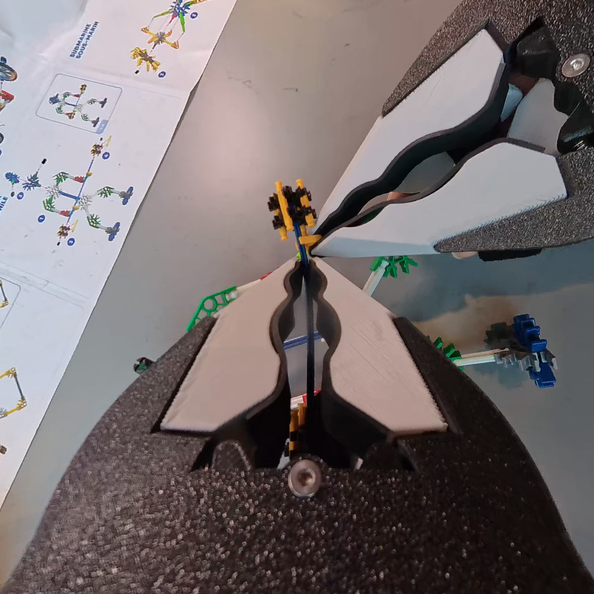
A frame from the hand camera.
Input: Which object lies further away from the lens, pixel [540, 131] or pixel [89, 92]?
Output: Pixel [89, 92].
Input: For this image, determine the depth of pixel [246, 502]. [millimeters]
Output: About 50 millimetres.
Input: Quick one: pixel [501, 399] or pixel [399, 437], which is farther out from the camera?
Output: Pixel [501, 399].
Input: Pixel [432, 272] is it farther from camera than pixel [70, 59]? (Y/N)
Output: N.
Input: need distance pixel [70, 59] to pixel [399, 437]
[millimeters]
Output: About 398 millimetres.
